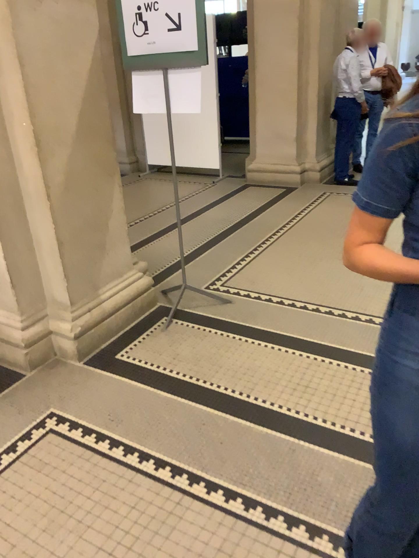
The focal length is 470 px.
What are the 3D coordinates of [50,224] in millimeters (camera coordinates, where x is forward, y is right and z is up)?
(2334, -800, 264)

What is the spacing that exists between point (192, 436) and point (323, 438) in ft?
1.79

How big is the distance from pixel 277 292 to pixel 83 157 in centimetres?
151

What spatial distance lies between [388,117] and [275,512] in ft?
4.43

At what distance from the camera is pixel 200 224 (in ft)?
14.8

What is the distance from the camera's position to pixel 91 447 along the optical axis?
6.43 feet

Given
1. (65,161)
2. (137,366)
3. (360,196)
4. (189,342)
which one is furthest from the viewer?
(189,342)

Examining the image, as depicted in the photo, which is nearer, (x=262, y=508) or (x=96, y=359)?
(x=262, y=508)

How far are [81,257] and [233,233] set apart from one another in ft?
6.45

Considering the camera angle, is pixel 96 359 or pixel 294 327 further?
pixel 294 327

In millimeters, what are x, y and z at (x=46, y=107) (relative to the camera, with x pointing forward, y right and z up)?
(2176, -767, 796)

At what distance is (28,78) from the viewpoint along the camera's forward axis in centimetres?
207

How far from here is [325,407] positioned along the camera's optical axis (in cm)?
210

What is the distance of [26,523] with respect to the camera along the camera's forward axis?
1647 mm

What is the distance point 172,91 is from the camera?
8.23 feet

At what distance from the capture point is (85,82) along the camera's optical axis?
7.72 ft

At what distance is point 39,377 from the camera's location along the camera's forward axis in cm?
245

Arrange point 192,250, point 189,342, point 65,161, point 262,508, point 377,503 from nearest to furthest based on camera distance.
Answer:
point 377,503
point 262,508
point 65,161
point 189,342
point 192,250

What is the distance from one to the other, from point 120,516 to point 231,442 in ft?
1.73

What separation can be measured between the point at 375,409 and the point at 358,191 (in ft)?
1.54

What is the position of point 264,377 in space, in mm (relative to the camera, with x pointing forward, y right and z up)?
(2342, 269, -501)

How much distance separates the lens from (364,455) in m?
1.81
